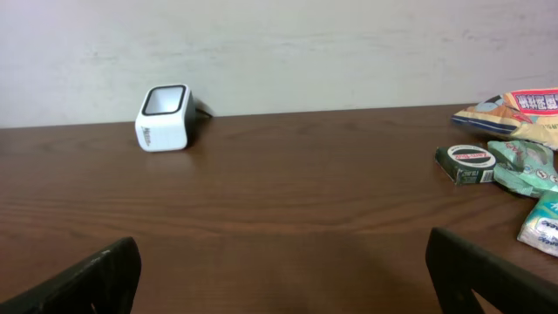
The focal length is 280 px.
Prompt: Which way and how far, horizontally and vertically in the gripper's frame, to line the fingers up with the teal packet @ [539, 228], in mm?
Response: 258 mm to the right; 109 mm down

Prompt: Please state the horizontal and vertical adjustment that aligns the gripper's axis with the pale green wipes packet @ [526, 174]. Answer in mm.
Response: 299 mm to the right; 89 mm down

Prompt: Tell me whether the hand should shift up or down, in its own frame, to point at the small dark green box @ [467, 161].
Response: down

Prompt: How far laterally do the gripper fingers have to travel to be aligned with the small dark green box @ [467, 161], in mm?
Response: 253 mm to the right

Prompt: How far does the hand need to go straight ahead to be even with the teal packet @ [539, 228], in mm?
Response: 153 mm

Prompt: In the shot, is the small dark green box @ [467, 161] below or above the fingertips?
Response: above

